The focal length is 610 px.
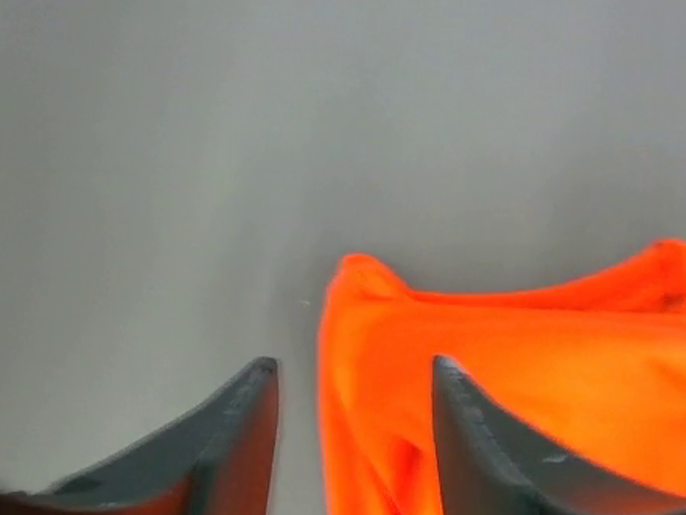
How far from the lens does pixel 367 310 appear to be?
0.26 metres

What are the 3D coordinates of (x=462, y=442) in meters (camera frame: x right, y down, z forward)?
(0.020, 0.032, 0.102)

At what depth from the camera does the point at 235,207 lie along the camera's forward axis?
0.29 m

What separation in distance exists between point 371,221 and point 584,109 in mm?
135

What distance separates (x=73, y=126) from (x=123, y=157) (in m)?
0.03

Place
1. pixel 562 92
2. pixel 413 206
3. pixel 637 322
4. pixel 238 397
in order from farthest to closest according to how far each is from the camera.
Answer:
pixel 562 92, pixel 413 206, pixel 637 322, pixel 238 397

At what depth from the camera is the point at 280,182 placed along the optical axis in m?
0.30

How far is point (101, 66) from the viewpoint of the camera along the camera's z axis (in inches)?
11.67

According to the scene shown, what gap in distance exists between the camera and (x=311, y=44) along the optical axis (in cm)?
31.4

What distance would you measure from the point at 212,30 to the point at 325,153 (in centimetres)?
8.3

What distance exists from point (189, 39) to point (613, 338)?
23.8 centimetres

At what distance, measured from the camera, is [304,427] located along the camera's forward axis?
0.907ft

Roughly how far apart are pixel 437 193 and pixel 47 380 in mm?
203

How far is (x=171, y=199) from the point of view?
0.947ft

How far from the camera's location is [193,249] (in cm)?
28.6

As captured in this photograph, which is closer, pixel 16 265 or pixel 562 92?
pixel 16 265

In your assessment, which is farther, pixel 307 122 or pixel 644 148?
pixel 644 148

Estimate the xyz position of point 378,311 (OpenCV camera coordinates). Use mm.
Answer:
(15, 23, 254)

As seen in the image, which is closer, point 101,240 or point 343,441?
point 343,441

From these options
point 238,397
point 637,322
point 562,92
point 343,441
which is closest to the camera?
point 238,397

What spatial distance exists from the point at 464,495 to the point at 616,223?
0.26m

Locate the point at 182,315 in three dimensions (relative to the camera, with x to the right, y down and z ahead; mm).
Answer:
(-74, 27, 279)

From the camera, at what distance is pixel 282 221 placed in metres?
0.29
